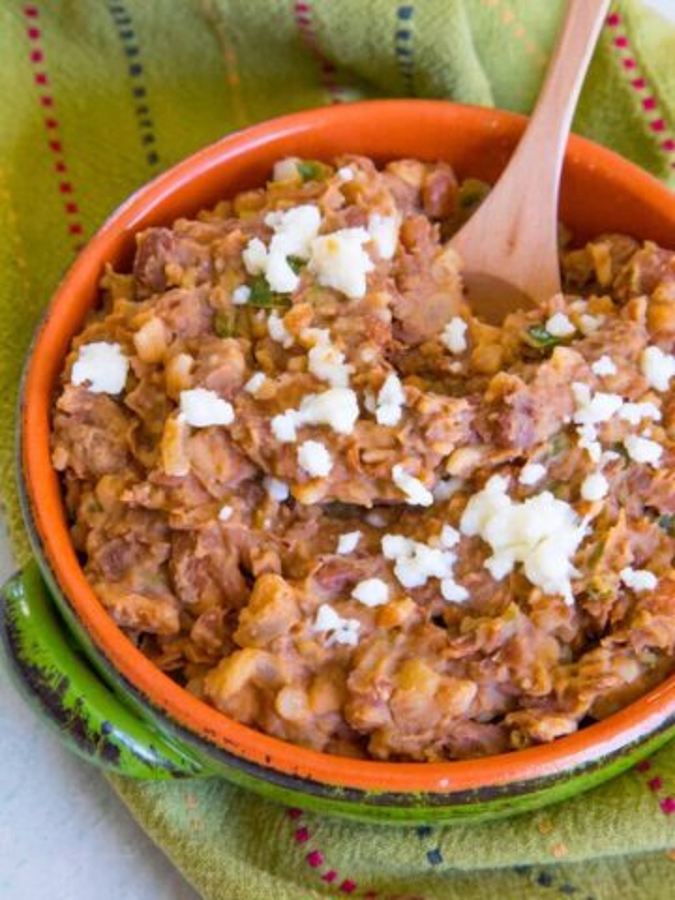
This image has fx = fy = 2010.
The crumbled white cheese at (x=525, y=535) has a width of 2.2 cm.
